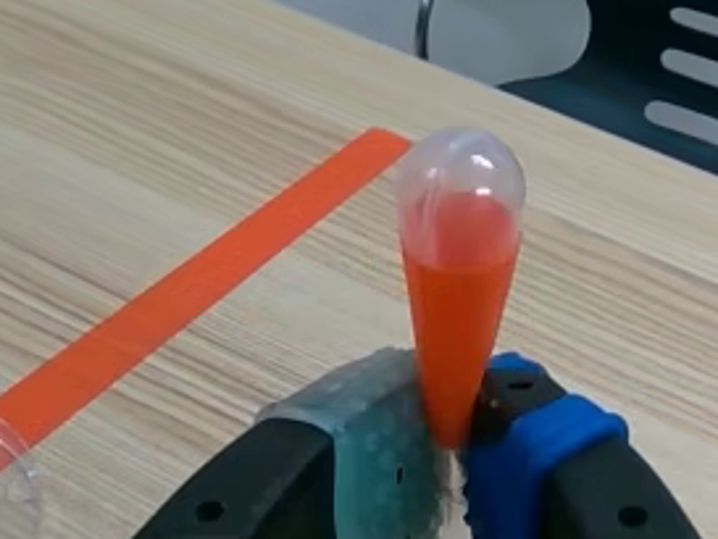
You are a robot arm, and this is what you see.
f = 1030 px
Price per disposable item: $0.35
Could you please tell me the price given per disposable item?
$0.35 per item

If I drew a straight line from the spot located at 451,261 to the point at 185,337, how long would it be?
Roughly 24.0 centimetres

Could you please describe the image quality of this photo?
The photo is evenly lit but somewhat soft and low in resolution.

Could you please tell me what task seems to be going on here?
A gripper appears to be holding a small clear-topped, tapered item above a table.

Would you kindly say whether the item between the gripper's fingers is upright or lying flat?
Upright, narrow end down

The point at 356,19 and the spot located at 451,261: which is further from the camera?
The point at 356,19

